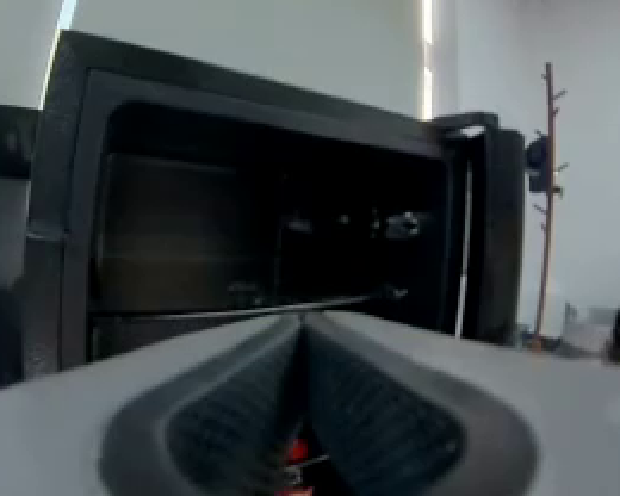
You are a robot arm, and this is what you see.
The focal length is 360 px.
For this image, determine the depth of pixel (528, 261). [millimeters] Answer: 2336 millimeters
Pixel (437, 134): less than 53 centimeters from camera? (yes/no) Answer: yes
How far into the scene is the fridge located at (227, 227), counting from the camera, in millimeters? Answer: 532 millimeters
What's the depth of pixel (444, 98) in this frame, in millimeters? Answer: 1710 millimeters
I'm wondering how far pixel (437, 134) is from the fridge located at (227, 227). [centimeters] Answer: 32.9 centimeters
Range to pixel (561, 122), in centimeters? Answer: 211.4 centimeters
